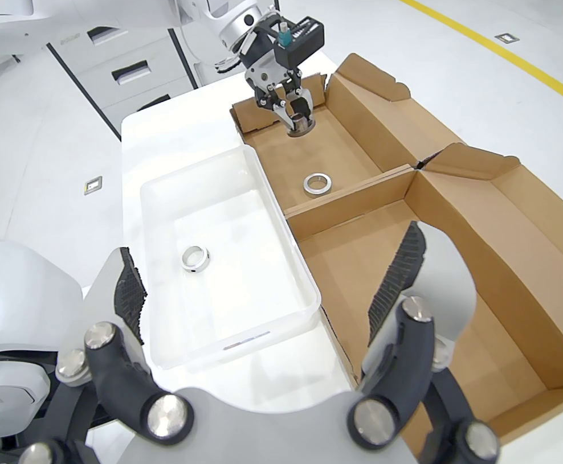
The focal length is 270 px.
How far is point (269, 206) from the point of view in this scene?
0.476 m

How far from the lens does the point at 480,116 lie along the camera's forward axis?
146.8 cm

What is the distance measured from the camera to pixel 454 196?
0.387 metres

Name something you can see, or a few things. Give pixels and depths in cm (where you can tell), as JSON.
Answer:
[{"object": "clear rectangular plastic bin", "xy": [286, 236]}, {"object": "narrow label strip", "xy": [245, 339], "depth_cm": 31.5}]

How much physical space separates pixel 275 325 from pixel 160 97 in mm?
1041

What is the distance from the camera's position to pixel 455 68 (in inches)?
67.93

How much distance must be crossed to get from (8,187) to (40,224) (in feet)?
2.079

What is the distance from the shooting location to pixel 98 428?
35.1cm

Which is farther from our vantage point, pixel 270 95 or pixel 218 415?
pixel 270 95

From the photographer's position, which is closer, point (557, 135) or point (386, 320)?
point (386, 320)

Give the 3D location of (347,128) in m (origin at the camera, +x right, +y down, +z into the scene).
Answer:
(0.131, -0.213, 0.566)

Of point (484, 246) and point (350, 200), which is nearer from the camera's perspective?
point (484, 246)

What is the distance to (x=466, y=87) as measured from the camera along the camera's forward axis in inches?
63.49

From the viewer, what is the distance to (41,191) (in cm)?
169.9

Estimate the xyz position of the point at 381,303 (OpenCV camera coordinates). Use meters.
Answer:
(0.033, 0.024, 0.093)

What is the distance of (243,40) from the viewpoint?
407 mm

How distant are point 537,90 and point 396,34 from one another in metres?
1.095

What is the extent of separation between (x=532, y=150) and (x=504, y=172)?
3.877ft
